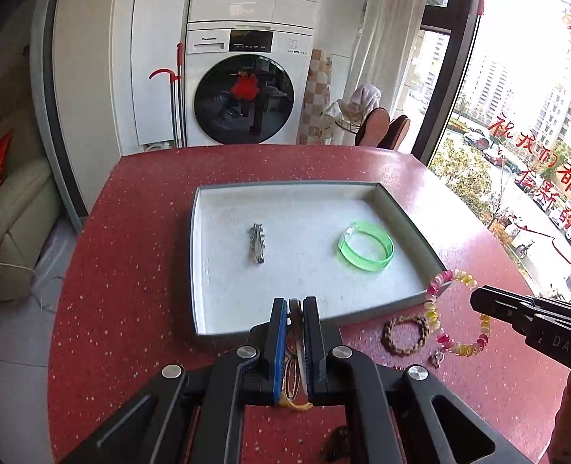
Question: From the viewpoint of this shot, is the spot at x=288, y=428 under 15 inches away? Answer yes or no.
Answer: Yes

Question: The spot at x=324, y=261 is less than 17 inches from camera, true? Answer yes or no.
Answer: Yes

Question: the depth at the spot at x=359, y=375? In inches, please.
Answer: 2.5 inches

